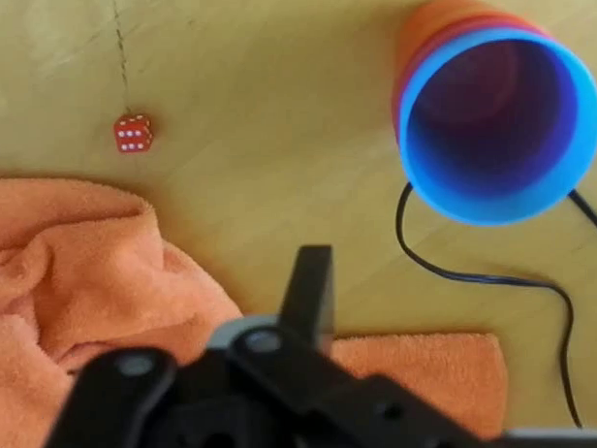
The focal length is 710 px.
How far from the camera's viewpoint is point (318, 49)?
0.365 m

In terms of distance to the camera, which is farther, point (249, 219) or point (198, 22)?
point (249, 219)

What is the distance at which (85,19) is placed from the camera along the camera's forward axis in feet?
1.188

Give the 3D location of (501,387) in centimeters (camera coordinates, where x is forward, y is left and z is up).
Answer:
(45.4, -13.2, -10.6)

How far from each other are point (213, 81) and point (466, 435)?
0.313m

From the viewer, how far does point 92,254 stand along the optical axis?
386 millimetres

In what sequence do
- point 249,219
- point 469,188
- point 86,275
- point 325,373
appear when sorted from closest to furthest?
point 325,373 < point 469,188 < point 86,275 < point 249,219

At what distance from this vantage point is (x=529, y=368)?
0.466 m

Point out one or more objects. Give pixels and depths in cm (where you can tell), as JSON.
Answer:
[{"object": "orange cup", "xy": [433, 19]}, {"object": "blue cup", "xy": [496, 201], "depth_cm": 27.7}]

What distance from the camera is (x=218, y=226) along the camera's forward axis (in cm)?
41.9

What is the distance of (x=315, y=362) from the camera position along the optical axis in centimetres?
11.1

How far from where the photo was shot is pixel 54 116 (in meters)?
0.388

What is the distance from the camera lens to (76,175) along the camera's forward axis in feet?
1.326

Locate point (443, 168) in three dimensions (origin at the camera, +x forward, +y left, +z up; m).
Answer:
(0.311, -0.064, 0.025)

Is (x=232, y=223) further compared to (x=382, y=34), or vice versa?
(x=232, y=223)

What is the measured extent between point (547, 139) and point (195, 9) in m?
0.184

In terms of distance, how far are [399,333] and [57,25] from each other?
0.263 meters

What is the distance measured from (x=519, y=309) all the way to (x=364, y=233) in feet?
0.381
